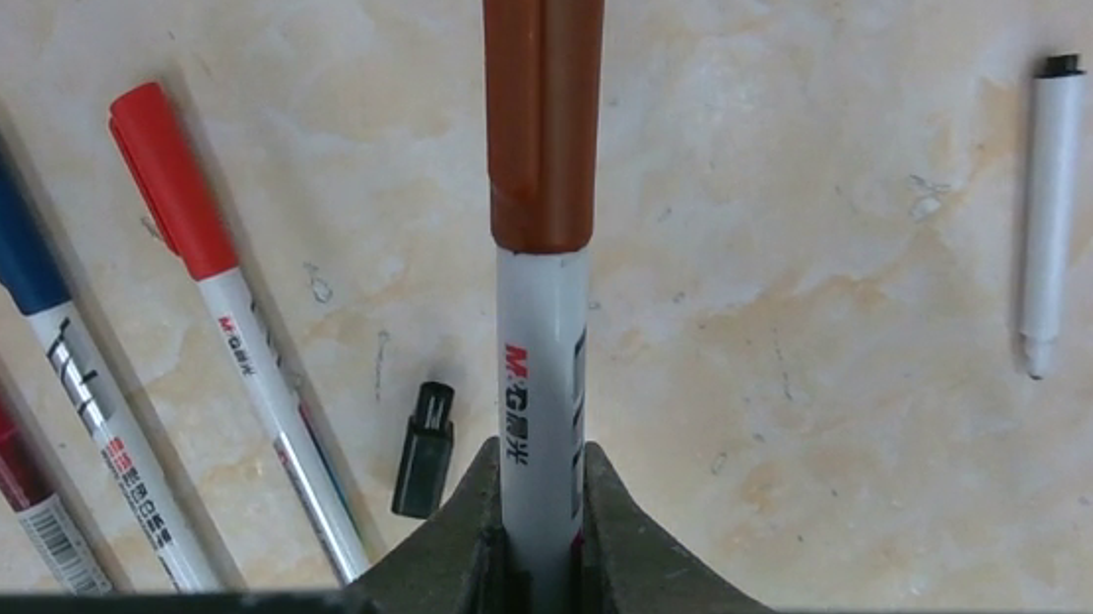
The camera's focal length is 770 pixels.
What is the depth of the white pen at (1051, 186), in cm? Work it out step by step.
Real size ≈ 8.4 cm
Opposite edges: (1038, 379), (1060, 55)
Size in the image = √((1060 - 1038)² + (379 - 55)²) = 325 px
Depth = focal length · real size / size in the image = 770 · 8.4 / 325 = 19.9 cm
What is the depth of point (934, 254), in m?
0.20
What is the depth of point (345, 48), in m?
0.17
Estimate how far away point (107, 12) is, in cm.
16.3
